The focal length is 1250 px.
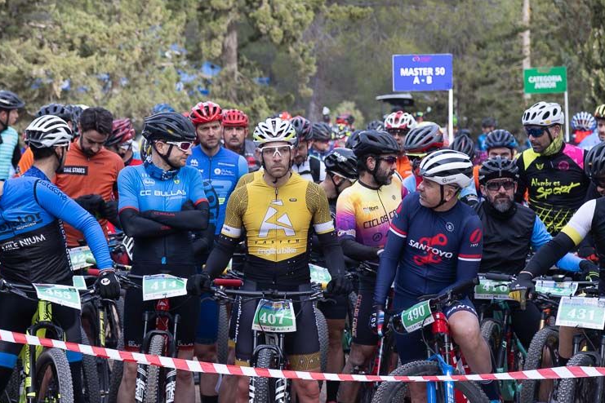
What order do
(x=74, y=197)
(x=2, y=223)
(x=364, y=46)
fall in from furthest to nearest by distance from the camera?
(x=364, y=46), (x=74, y=197), (x=2, y=223)

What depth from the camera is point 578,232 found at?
780 centimetres

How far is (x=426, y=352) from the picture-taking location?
820cm

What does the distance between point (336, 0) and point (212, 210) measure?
44.3 meters

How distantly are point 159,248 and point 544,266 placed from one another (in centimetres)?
266

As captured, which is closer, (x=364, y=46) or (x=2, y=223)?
(x=2, y=223)

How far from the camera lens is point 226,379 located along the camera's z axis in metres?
8.56

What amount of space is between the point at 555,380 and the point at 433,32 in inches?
1806

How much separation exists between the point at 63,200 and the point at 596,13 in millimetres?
24525

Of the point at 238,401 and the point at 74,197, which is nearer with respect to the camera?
the point at 238,401

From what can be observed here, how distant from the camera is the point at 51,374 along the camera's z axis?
7658mm

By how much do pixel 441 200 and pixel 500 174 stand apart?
1541 millimetres

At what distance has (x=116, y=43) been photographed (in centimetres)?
3537

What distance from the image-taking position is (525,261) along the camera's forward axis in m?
9.63

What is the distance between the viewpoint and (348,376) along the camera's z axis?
8047mm

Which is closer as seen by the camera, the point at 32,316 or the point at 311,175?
the point at 32,316

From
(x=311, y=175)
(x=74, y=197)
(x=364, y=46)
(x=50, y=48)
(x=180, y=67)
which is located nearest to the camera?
(x=74, y=197)

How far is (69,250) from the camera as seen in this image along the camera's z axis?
9562 mm

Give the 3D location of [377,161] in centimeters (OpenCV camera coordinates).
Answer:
(58, -31, 966)

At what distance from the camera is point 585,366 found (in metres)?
7.55

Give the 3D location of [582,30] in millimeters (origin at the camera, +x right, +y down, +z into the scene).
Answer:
(8092, -4944, 36070)

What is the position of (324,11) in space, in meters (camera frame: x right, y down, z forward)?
(0.76, -6.58, 42.98)

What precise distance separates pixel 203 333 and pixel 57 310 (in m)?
1.44
